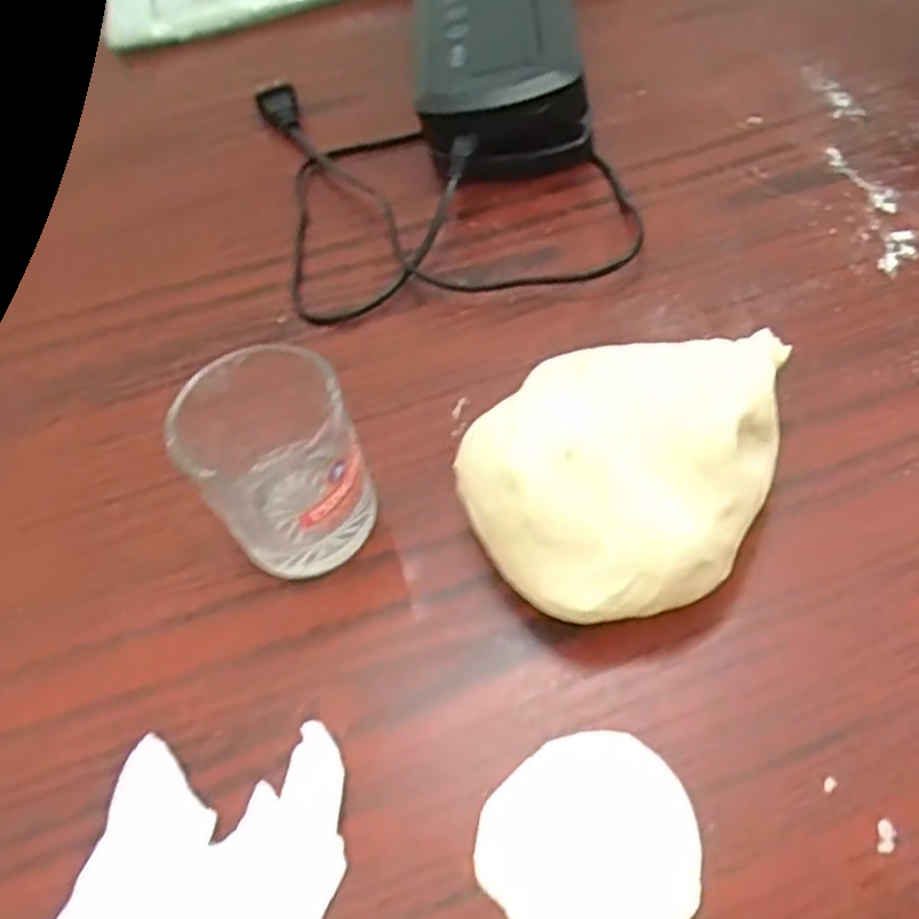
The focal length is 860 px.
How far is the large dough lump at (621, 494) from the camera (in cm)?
37.0
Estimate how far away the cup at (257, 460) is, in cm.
36.2
